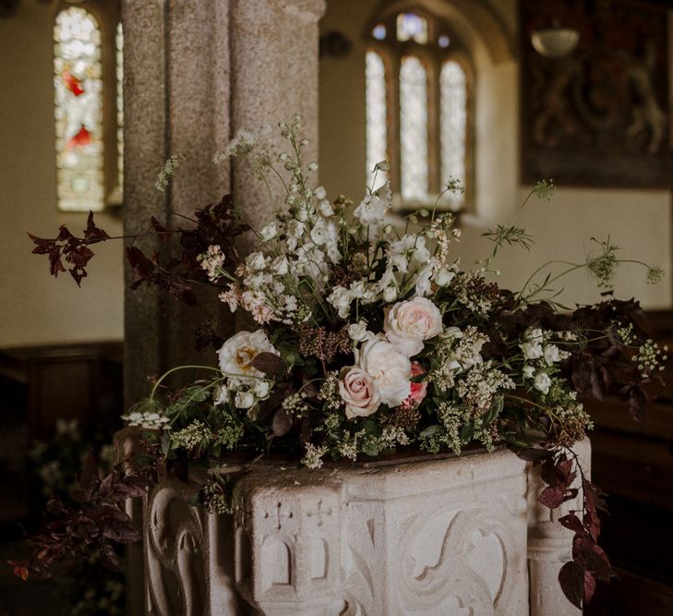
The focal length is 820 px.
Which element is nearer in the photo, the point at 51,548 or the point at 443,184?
the point at 51,548

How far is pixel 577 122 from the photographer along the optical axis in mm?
8180

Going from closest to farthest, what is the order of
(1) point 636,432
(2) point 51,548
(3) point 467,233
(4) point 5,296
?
(2) point 51,548, (1) point 636,432, (4) point 5,296, (3) point 467,233

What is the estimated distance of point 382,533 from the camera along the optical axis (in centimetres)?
157

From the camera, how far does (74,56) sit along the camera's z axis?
617cm

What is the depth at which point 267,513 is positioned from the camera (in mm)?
1481

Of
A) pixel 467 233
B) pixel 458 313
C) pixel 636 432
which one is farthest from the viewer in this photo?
pixel 467 233

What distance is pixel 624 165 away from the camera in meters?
8.52

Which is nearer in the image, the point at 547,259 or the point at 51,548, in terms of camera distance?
the point at 51,548

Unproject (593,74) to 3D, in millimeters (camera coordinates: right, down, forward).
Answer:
(2585, -2353, 8211)

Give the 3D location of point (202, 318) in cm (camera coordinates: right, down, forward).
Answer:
(-37, 3, 227)

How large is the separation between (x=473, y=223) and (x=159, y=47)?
583 centimetres

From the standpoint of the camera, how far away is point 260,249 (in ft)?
6.75

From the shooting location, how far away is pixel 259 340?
1.68 meters

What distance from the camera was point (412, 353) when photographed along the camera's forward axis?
5.33 ft

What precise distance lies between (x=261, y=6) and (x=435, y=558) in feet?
4.82

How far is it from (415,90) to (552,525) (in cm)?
650

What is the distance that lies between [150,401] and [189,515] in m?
0.30

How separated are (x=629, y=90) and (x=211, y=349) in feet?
24.4

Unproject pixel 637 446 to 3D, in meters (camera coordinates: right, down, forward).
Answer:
(1.30, 0.60, 3.51)

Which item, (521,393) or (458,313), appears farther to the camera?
(521,393)

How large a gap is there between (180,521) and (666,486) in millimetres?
2125

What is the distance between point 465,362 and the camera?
5.41ft
